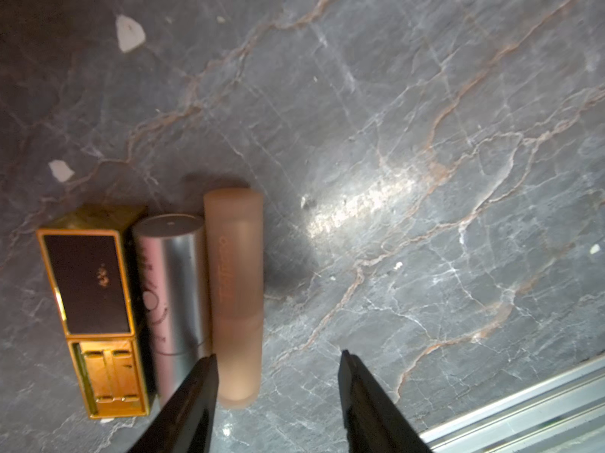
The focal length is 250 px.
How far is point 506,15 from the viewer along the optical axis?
0.307 ft

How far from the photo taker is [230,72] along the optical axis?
0.082 meters

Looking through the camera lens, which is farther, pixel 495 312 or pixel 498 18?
pixel 495 312

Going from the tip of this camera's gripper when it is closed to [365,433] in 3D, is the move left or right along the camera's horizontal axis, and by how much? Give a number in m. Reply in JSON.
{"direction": "right", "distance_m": 0.026}

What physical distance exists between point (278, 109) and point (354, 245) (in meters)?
0.061

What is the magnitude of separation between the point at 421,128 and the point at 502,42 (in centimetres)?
3.6

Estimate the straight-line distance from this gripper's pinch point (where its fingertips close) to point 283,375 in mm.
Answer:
43

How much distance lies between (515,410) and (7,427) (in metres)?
0.289

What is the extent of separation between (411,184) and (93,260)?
0.117 m

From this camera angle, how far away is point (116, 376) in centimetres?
8.8

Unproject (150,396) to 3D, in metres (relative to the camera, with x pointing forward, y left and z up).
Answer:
(0.096, 0.061, -0.064)

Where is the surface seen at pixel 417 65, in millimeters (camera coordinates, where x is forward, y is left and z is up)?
(93, -40, 53)

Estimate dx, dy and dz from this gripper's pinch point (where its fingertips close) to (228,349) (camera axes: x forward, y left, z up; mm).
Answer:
(2, 20, 5)

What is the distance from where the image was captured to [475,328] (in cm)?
14.5

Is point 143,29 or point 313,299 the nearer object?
point 143,29

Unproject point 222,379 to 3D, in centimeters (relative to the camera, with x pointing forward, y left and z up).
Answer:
(10.2, 3.3, -5.9)

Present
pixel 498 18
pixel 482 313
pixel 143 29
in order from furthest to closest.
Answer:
pixel 482 313
pixel 498 18
pixel 143 29

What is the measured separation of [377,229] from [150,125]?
0.095 meters

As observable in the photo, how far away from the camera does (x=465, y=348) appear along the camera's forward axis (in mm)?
150

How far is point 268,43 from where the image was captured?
0.081 metres

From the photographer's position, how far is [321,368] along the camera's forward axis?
135 mm

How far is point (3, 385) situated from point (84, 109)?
0.126m

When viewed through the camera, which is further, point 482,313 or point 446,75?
point 482,313

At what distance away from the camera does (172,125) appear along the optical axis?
83 millimetres

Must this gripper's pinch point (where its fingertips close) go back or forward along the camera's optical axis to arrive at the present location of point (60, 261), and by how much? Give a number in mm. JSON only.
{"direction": "back", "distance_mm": 25}

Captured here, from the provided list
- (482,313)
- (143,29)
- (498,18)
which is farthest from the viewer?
(482,313)

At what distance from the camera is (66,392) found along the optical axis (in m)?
0.111
